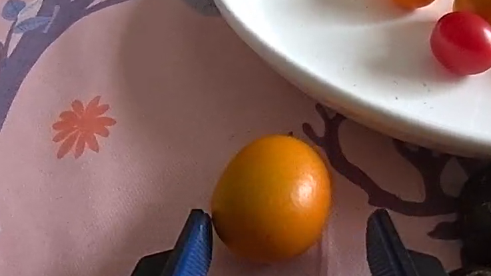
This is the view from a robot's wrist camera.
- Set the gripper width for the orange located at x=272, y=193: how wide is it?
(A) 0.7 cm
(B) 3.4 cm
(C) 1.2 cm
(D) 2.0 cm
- (B)
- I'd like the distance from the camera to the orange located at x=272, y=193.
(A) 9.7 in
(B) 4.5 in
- (B)
